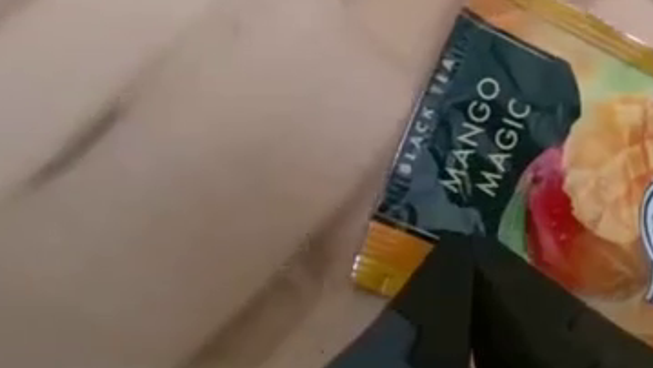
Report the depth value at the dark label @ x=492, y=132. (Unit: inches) 3.9 inches, roughly.
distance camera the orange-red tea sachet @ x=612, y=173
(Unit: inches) The camera is 4.0 inches from the orange-red tea sachet @ x=612, y=173.
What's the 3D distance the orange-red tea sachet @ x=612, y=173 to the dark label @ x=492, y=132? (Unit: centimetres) ~2.4 centimetres
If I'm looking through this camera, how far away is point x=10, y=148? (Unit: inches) Close to 3.6 inches.
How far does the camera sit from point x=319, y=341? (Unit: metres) It's roughly 0.096 metres from the lens.
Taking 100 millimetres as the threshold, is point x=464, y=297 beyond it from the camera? No
